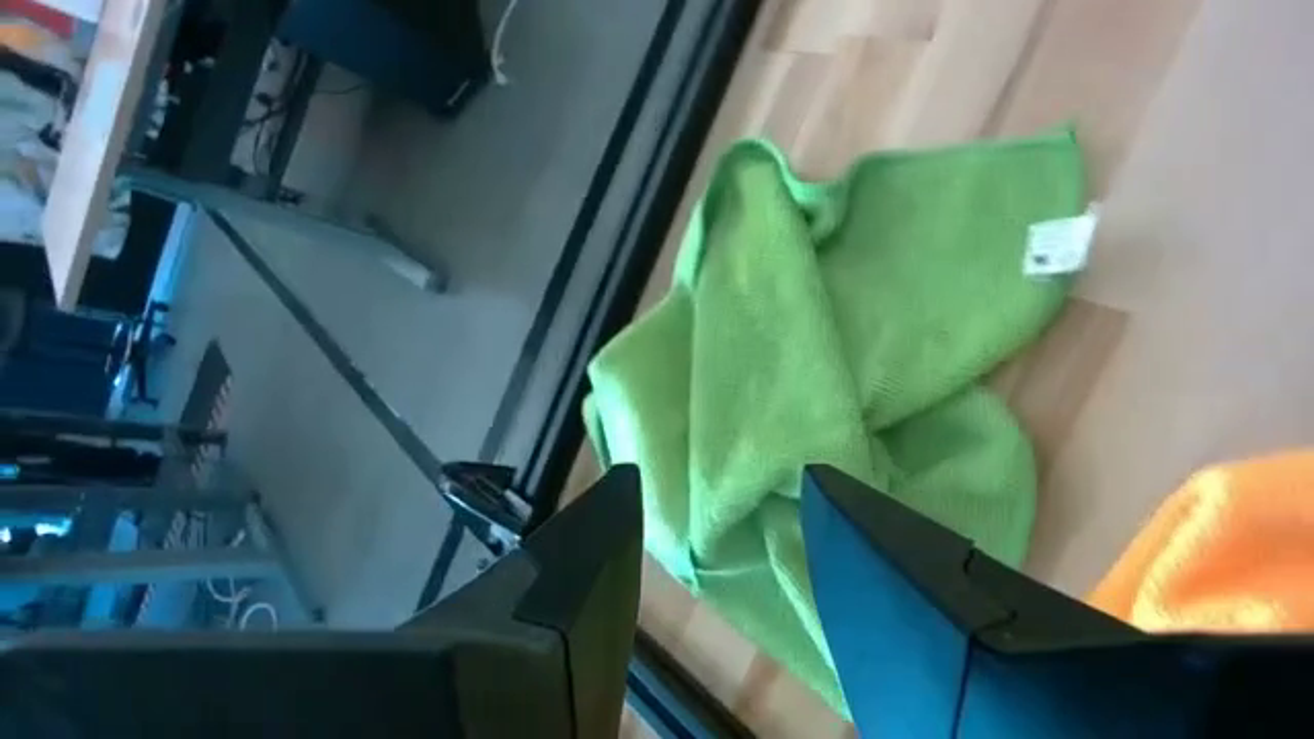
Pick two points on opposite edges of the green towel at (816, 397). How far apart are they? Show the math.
Actual span ≈ 16.8 cm
Edge pixels: (593, 361), (1020, 431)
Span in the image = √((1020 − 593)² + (431 − 361)²) = 433 px
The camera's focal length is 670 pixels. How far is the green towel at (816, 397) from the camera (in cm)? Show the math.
Depth = focal length × actual span ÷ span in the image = 670 × 16.8 ÷ 433 = 26.0 cm
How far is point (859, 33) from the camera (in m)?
0.298
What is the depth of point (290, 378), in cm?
277.9
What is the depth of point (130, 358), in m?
3.829
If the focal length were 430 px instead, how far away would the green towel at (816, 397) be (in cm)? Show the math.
Depth = focal length × actual span ÷ span in the image = 430 × 16.8 ÷ 433 = 16.7 cm
